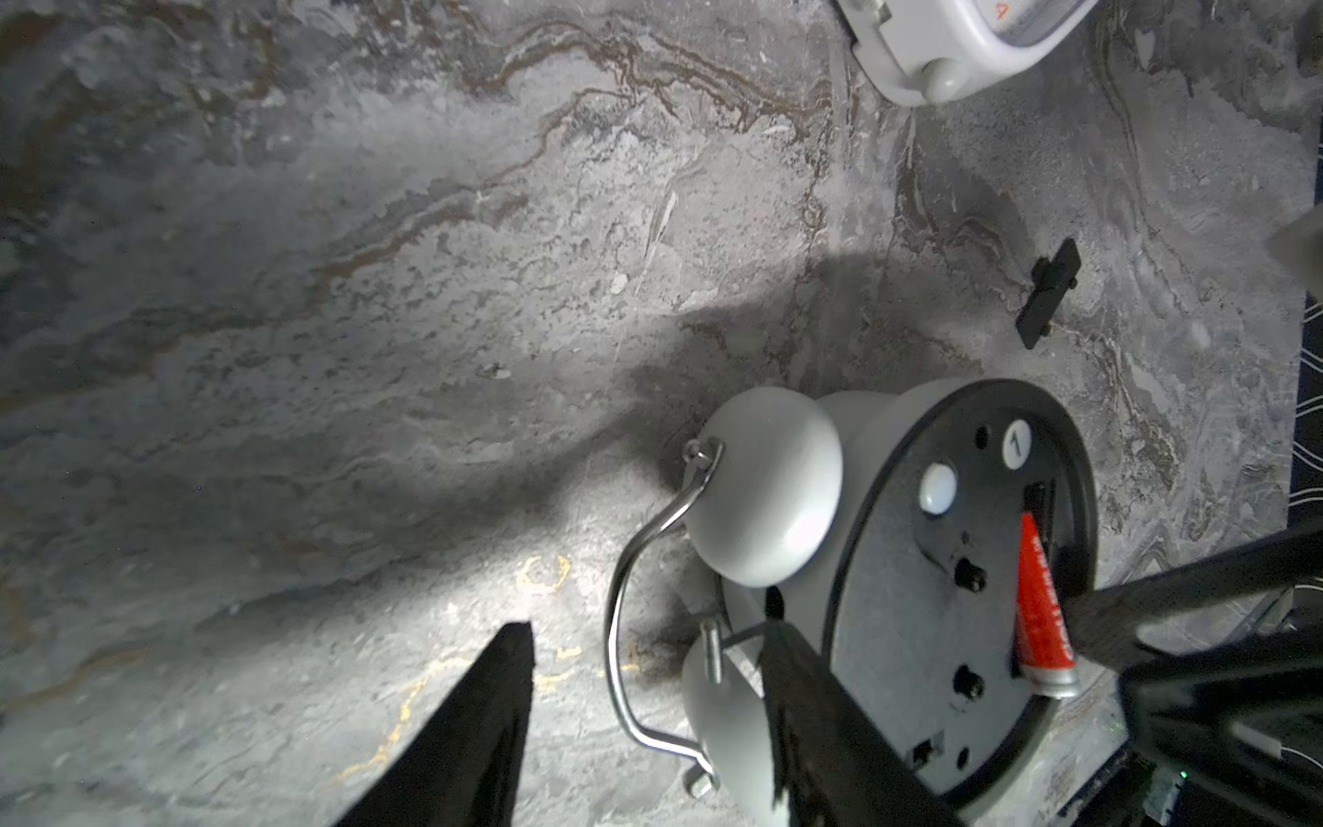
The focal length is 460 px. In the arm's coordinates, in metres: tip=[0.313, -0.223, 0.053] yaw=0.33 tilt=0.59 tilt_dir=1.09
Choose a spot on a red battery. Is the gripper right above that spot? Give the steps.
Red battery: pixel (1044, 652)
Where the gripper would land: (588, 569)
Error right in the picture ≈ 0.118 m
Error up in the picture ≈ -0.023 m
Picture right, in the arm's axes = (cos(yaw), sin(yaw)) = (cos(0.33), sin(0.33)) = (0.946, 0.324)
Picture up, in the arm's axes = (-sin(yaw), cos(yaw)) = (-0.324, 0.946)
Move = error right × picture right + error up × picture up = 0.118 × (0.946, 0.324) + (-0.023) × (-0.324, 0.946) = (0.119, 0.016) m
New position = tip + move = (0.313, -0.223) + (0.119, 0.016) = (0.432, -0.207) m
Length of the move = √(0.119² + 0.016²) = 0.120 m
Lined up (within 0.02 m)? 0.120 ≥ 0.02, so no
